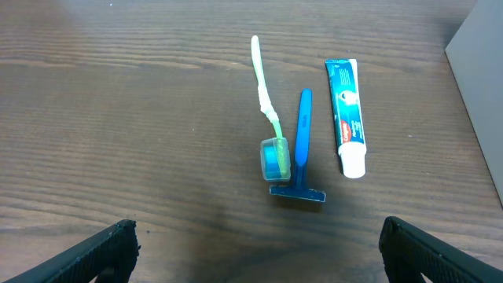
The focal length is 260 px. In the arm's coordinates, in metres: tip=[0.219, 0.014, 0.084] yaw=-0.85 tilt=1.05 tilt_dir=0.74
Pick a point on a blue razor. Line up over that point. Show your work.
Blue razor: pixel (295, 191)
Spot straight below the gripper: (256, 269)
Error right in the picture ≈ 0.031 m
Error up in the picture ≈ 0.053 m
Picture right, in the arm's axes = (cos(yaw), sin(yaw)) = (cos(-0.85), sin(-0.85)) = (0.660, -0.751)
Picture up, in the arm's axes = (-sin(yaw), cos(yaw)) = (0.751, 0.660)
Move = error right × picture right + error up × picture up = 0.031 × (0.660, -0.751) + 0.053 × (0.751, 0.660) = (0.060, 0.012) m
Goal = tip + move = (0.219, 0.014) + (0.060, 0.012) = (0.279, 0.026) m
Length of the move = √(0.060² + 0.012²) = 0.061 m
Lined up before the move (within 0.02 m)? 0.061 ≥ 0.02, so no
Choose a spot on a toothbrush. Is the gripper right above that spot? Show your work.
Toothbrush: pixel (266, 106)
Spot straight below the gripper: (256, 269)
Error right in the picture ≈ 0.011 m
Error up in the picture ≈ 0.144 m
Picture right, in the arm's axes = (cos(yaw), sin(yaw)) = (cos(-0.85), sin(-0.85)) = (0.660, -0.751)
Picture up, in the arm's axes = (-sin(yaw), cos(yaw)) = (0.751, 0.660)
Move = error right × picture right + error up × picture up = 0.011 × (0.660, -0.751) + 0.144 × (0.751, 0.660) = (0.115, 0.087) m
Goal = tip + move = (0.219, 0.014) + (0.115, 0.087) = (0.334, 0.101) m
Length of the move = √(0.115² + 0.087²) = 0.144 m
Lined up (within 0.02 m)? 0.144 ≥ 0.02, so no
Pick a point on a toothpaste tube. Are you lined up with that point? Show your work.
Toothpaste tube: pixel (341, 67)
Spot straight below the gripper: (256, 269)
Error right in the picture ≈ 0.087 m
Error up in the picture ≈ 0.181 m
Picture right, in the arm's axes = (cos(yaw), sin(yaw)) = (cos(-0.85), sin(-0.85)) = (0.660, -0.751)
Picture up, in the arm's axes = (-sin(yaw), cos(yaw)) = (0.751, 0.660)
Move = error right × picture right + error up × picture up = 0.087 × (0.660, -0.751) + 0.181 × (0.751, 0.660) = (0.193, 0.054) m
Goal = tip + move = (0.219, 0.014) + (0.193, 0.054) = (0.412, 0.068) m
Length of the move = √(0.193² + 0.054²) = 0.200 m
Lined up (within 0.02 m)? 0.200 ≥ 0.02, so no
